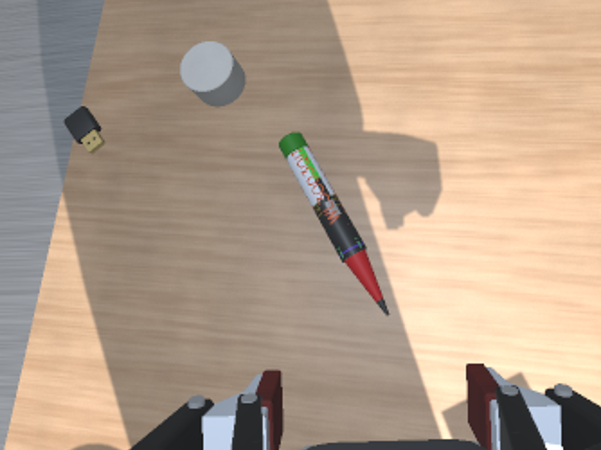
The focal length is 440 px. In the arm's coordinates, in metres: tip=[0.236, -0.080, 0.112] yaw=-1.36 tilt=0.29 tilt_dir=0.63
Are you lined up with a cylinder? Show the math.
Cylinder: pixel (213, 74)
Spot straight below the gripper: (386, 352)
Error right in the picture ≈ -0.098 m
Error up in the picture ≈ 0.171 m
Picture right, in the arm's axes = (cos(yaw), sin(yaw)) = (cos(-1.36), sin(-1.36)) = (0.209, -0.978)
Picture up, in the arm's axes = (-sin(yaw), cos(yaw)) = (0.978, 0.209)
Move = error right × picture right + error up × picture up = -0.098 × (0.209, -0.978) + 0.171 × (0.978, 0.209) = (0.147, 0.132) m
Target = tip + move = (0.236, -0.080) + (0.147, 0.132) = (0.383, 0.052) m
Distance to move = √(0.147² + 0.132²) = 0.198 m
Lined up (within 0.02 m)? 0.198 ≥ 0.02, so no
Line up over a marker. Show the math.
Marker: pixel (331, 213)
Spot straight below the gripper: (386, 352)
Error right in the picture ≈ -0.026 m
Error up in the picture ≈ 0.078 m
Picture right, in the arm's axes = (cos(yaw), sin(yaw)) = (cos(-1.36), sin(-1.36)) = (0.209, -0.978)
Picture up, in the arm's axes = (-sin(yaw), cos(yaw)) = (0.978, 0.209)
Move = error right × picture right + error up × picture up = -0.026 × (0.209, -0.978) + 0.078 × (0.978, 0.209) = (0.071, 0.042) m
Target = tip + move = (0.236, -0.080) + (0.071, 0.042) = (0.307, -0.038) m
Distance to move = √(0.071² + 0.042²) = 0.082 m
Lined up already (within 0.02 m)? 0.082 ≥ 0.02, so no
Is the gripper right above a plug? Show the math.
Plug: pixel (85, 128)
Spot straight below the gripper: (386, 352)
Error right in the picture ≈ -0.199 m
Error up in the picture ≈ 0.150 m
Picture right, in the arm's axes = (cos(yaw), sin(yaw)) = (cos(-1.36), sin(-1.36)) = (0.209, -0.978)
Picture up, in the arm's axes = (-sin(yaw), cos(yaw)) = (0.978, 0.209)
Move = error right × picture right + error up × picture up = -0.199 × (0.209, -0.978) + 0.150 × (0.978, 0.209) = (0.105, 0.226) m
Target = tip + move = (0.236, -0.080) + (0.105, 0.226) = (0.341, 0.146) m
Distance to move = √(0.105² + 0.226²) = 0.249 m
Lined up (within 0.02 m)? 0.249 ≥ 0.02, so no
